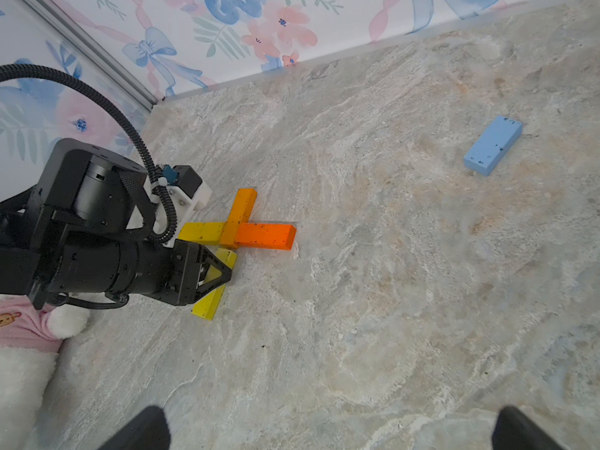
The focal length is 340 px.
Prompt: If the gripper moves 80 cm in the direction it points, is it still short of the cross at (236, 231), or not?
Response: No.

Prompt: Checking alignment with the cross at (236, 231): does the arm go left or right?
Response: left

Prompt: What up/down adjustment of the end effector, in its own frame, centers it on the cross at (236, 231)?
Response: Down by 12.9 cm.

